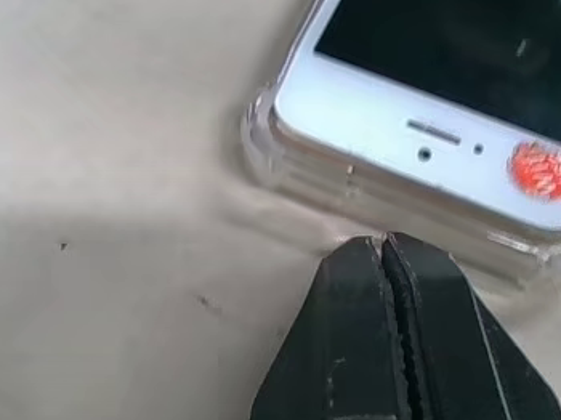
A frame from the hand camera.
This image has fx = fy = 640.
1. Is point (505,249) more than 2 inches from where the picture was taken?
Yes
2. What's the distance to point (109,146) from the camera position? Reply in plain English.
Close to 4.5 inches.
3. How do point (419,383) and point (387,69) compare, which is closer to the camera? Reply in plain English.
That's point (419,383).
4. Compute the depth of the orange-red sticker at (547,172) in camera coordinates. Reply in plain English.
The camera is 4.0 inches from the orange-red sticker at (547,172).
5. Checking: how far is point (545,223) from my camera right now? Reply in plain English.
3.9 inches.
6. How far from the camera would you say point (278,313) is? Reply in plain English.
Depth: 3.9 inches.
